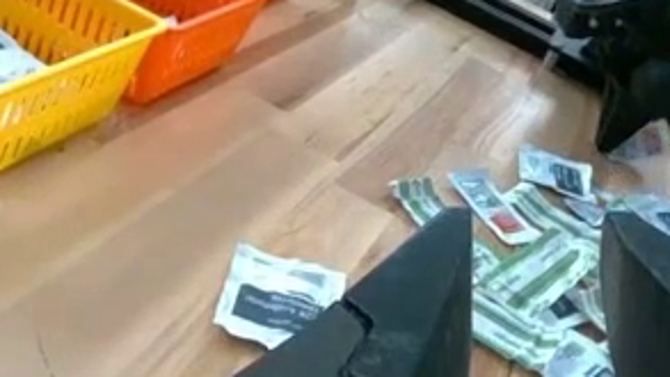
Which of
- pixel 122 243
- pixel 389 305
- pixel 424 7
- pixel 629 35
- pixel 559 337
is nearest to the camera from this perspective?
pixel 389 305

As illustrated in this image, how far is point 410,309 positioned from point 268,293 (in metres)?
0.263

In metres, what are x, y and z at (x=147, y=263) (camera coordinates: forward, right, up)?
(0.330, -0.075, -0.030)

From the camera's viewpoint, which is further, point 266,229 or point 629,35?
point 629,35

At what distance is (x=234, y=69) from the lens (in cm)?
49.2

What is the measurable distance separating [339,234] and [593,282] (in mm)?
148

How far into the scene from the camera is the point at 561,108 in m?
0.629

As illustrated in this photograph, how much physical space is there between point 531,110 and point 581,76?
0.473 feet

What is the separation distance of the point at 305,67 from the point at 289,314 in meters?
0.245

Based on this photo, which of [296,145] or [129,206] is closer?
[129,206]

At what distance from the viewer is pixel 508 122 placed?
567 millimetres

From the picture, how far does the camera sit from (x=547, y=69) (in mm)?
702

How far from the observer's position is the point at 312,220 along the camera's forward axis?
38.6 centimetres

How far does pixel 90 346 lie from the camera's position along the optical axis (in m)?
0.287

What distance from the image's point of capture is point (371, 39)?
2.003 feet

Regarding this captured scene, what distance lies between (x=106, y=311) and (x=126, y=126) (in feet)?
0.428

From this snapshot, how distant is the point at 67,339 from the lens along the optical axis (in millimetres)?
288

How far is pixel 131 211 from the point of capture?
0.353 m

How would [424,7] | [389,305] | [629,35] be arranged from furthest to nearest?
1. [424,7]
2. [629,35]
3. [389,305]

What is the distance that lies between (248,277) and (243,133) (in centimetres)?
11.8

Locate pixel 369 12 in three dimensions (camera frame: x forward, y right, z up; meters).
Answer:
(0.660, 0.031, 0.158)

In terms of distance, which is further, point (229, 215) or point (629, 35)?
point (629, 35)

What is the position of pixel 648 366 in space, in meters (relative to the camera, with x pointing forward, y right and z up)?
(0.082, 0.036, -0.021)
